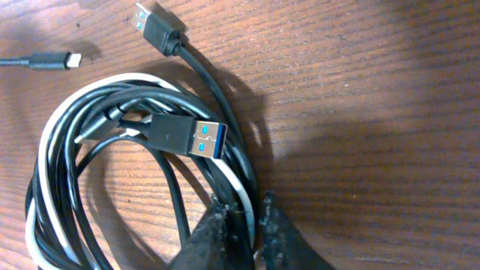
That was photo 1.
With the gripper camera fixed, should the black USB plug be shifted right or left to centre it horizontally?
right
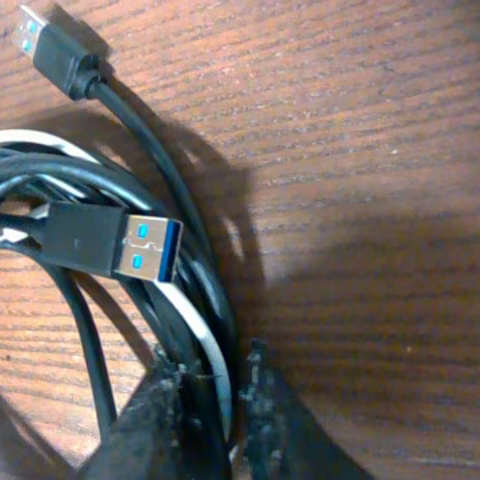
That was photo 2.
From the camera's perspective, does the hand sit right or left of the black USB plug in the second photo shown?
right
